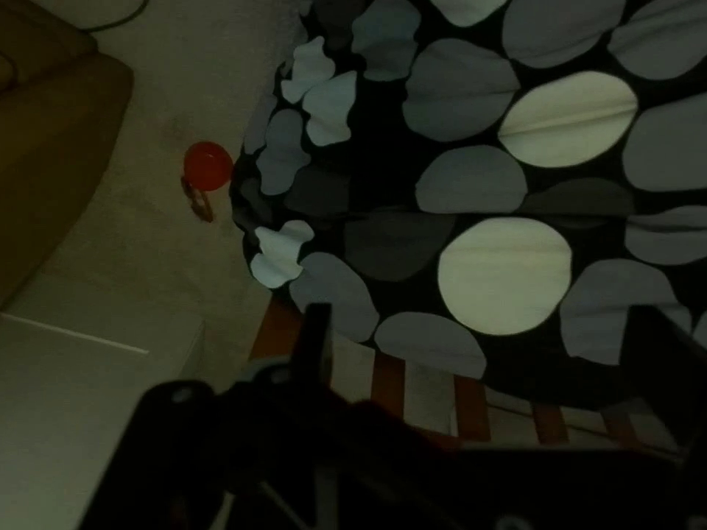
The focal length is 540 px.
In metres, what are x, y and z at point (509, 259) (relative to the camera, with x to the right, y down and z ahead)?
(0.142, -0.005, 0.485)

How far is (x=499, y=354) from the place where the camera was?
524 mm

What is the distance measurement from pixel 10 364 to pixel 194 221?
1.906ft

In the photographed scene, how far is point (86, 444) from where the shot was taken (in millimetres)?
1313

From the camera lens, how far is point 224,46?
119.9 cm

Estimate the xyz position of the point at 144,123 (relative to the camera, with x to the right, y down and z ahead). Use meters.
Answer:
(-0.503, -0.342, 1.326)

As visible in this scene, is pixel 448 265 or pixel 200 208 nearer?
pixel 448 265

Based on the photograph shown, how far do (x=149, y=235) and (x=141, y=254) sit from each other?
2.94 inches

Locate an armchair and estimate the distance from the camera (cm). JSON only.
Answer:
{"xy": [9, 148], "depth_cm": 86.4}

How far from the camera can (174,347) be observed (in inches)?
62.62

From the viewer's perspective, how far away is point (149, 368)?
1.523 meters

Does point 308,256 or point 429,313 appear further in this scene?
point 308,256

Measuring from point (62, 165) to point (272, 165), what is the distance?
597 millimetres

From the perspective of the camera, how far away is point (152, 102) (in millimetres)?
1293

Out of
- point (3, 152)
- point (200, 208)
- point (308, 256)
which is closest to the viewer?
point (308, 256)

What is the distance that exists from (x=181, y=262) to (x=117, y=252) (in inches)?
7.19

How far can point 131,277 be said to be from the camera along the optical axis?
162.2cm

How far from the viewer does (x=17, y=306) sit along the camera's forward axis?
1.539 metres
